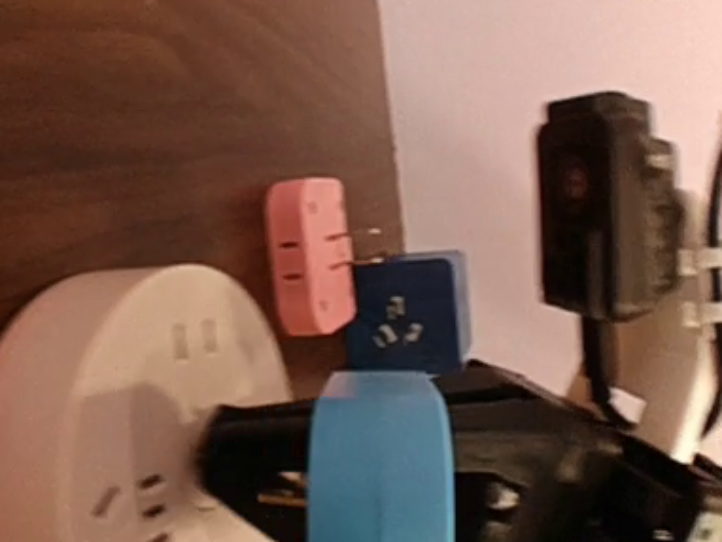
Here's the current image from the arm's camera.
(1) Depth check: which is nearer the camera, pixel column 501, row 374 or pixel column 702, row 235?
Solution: Pixel column 702, row 235.
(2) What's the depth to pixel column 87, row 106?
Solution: 14.9 cm.
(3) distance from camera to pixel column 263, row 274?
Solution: 24.5 cm.
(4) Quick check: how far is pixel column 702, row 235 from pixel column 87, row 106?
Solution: 15.5 cm.
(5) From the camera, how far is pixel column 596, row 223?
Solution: 13.9 cm.
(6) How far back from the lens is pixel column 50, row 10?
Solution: 13.4 cm.
